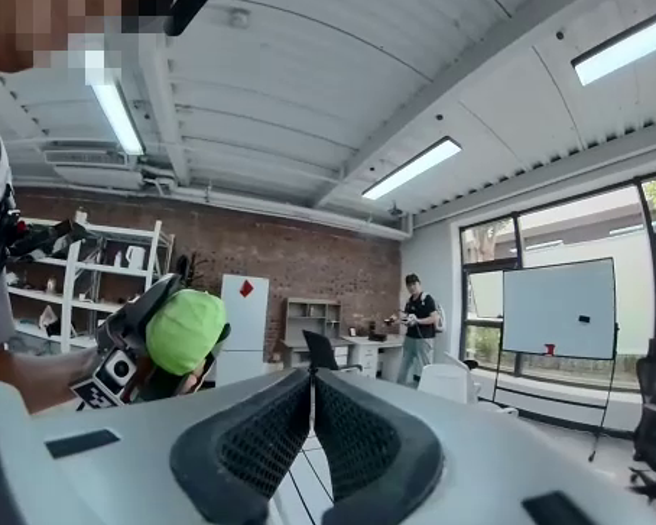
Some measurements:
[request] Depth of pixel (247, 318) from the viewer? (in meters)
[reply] about 2.32 m
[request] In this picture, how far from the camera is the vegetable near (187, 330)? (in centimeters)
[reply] about 18 cm
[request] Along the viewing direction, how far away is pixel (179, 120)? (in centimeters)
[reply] about 164 cm
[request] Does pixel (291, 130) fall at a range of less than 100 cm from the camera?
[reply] nope
